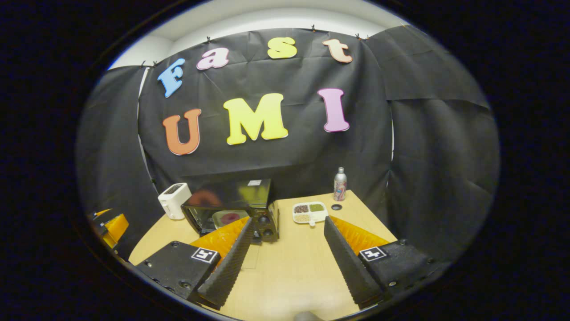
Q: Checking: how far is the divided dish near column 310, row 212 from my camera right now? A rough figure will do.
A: I'd say 60 cm.
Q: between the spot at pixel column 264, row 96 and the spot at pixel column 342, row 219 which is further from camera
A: The spot at pixel column 264, row 96 is further.
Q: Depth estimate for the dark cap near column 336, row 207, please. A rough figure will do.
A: Estimated at 62 cm.
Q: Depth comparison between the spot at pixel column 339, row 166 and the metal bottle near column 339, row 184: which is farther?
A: It's the spot at pixel column 339, row 166.
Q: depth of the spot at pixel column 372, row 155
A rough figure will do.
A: That's 81 cm.
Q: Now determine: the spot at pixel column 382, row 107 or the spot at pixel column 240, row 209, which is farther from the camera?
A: The spot at pixel column 382, row 107, I'd say.
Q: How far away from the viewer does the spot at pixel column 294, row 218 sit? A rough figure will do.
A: The depth is 57 cm.
